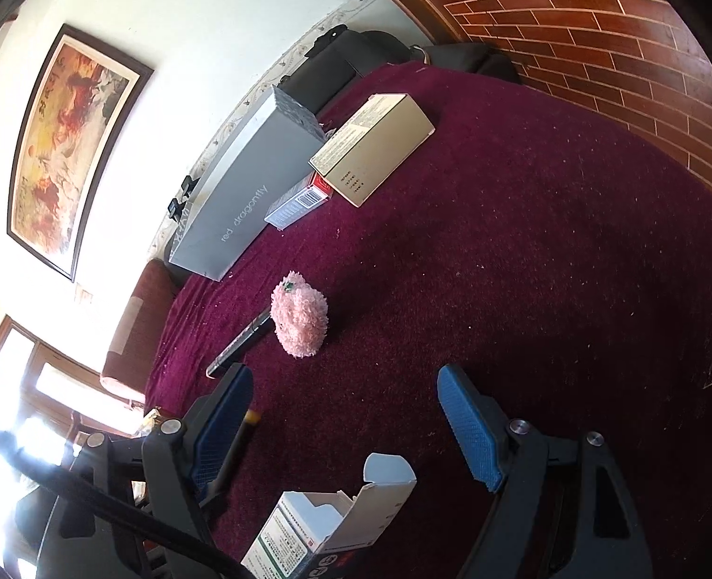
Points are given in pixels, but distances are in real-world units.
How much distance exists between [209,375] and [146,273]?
1799mm

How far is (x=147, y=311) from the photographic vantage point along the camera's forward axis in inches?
55.05

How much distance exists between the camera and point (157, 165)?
4.306 feet

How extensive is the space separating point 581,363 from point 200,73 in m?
1.774

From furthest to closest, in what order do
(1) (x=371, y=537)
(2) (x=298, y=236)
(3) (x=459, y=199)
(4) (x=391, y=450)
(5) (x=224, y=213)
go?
(5) (x=224, y=213)
(2) (x=298, y=236)
(3) (x=459, y=199)
(4) (x=391, y=450)
(1) (x=371, y=537)

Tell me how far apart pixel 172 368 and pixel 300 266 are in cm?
40.0

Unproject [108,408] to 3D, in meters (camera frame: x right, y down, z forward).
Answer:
(-2.760, 1.342, 2.134)

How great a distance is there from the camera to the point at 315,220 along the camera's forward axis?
0.942 ft

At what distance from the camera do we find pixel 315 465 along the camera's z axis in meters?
0.140

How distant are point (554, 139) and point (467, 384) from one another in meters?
0.145

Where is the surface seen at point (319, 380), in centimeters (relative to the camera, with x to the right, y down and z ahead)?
(-2.2, 5.6, 17.3)

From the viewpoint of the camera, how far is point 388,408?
13.0cm

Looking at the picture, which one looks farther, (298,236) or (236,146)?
(236,146)

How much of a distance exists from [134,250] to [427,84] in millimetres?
2150

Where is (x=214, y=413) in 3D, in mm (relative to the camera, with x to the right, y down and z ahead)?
(-44, 39, 76)

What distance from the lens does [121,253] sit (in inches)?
62.82

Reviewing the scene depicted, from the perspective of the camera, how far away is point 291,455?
156 mm

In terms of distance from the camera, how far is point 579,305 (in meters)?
0.088

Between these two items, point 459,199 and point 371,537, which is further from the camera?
point 459,199

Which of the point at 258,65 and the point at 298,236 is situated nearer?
the point at 298,236

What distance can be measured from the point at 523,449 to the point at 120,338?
5.715ft

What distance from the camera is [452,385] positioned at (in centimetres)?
9.7

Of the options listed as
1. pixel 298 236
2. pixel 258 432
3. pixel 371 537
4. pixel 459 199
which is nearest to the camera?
pixel 371 537
